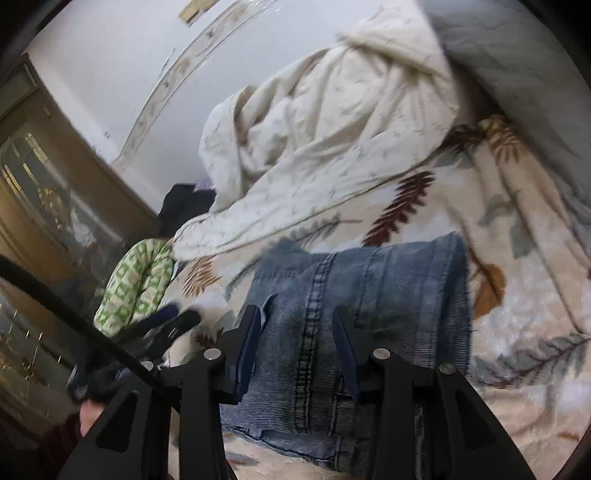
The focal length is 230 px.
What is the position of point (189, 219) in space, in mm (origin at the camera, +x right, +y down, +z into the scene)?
(-340, -108, 674)

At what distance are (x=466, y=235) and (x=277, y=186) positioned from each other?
0.38 metres

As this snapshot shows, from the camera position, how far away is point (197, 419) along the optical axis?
46 millimetres

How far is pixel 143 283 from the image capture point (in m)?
0.55

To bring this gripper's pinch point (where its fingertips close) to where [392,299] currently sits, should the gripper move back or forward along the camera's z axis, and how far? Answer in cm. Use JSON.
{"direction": "forward", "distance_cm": 3.8}

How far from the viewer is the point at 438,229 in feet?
0.76

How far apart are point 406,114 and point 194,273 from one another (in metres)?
0.58

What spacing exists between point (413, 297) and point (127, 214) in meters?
1.44

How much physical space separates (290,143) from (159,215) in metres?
0.76

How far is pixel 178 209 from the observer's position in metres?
0.73

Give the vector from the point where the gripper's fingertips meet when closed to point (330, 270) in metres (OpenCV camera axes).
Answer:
(0.031, -0.021, 0.072)

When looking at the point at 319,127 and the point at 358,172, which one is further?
the point at 319,127

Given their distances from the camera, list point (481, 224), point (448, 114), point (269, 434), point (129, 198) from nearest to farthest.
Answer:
1. point (269, 434)
2. point (481, 224)
3. point (448, 114)
4. point (129, 198)

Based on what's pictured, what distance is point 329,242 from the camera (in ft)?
1.07

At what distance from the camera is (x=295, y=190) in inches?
17.16

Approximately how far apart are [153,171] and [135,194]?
0.19 metres

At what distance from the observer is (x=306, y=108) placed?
40.3cm

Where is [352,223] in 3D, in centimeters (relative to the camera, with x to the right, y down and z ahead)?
(8.4, -4.3, 32.3)

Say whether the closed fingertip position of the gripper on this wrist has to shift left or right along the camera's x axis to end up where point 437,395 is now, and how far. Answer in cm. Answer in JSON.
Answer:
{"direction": "right", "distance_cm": 4.8}

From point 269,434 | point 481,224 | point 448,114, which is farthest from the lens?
point 448,114

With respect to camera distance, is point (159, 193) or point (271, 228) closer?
point (271, 228)

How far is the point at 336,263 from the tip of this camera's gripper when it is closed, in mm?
86

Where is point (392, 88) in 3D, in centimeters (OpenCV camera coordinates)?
(17.4, -29.4, 29.8)

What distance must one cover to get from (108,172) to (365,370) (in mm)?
1506

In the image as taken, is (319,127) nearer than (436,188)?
No

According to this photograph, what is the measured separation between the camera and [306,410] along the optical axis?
13.7 cm

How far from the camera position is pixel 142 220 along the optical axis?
1.15 metres
